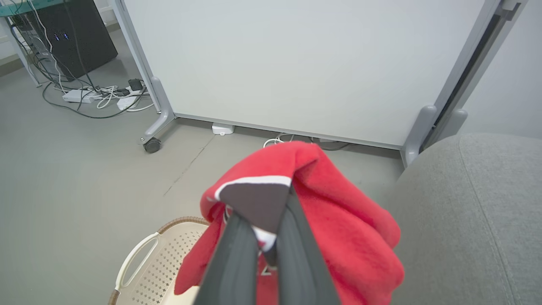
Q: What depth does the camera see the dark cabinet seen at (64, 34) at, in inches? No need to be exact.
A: 50 in
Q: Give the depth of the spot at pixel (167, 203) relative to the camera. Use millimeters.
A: 656 mm
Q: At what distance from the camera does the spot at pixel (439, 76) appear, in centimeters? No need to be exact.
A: 52 cm
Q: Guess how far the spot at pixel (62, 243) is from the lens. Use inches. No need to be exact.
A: 22 in
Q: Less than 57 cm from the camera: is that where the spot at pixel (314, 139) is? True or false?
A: False
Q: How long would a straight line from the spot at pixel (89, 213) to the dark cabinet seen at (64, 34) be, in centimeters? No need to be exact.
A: 138 cm
